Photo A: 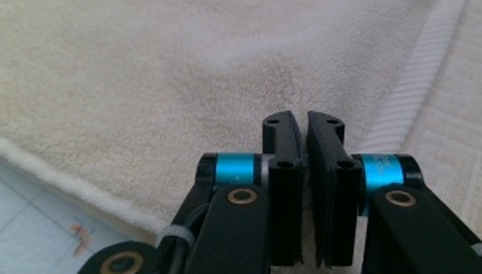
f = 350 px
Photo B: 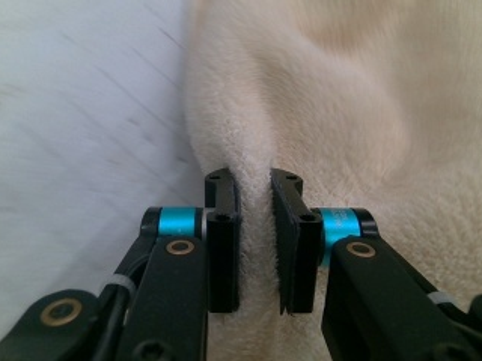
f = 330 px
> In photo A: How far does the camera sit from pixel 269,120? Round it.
Looks like 4 inches.
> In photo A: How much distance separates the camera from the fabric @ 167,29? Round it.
The depth is 7 inches.
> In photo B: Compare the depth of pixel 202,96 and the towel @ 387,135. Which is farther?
My answer is the towel @ 387,135.
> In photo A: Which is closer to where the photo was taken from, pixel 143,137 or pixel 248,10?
Pixel 143,137 is closer to the camera.
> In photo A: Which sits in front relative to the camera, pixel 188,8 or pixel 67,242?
Should be pixel 67,242.
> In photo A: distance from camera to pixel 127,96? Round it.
I'd say 6 inches.
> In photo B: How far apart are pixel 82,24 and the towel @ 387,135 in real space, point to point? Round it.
Straight line: 6 inches.
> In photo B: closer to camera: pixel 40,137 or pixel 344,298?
I'd say pixel 344,298.
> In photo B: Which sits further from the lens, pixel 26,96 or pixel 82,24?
Pixel 82,24 is further away.
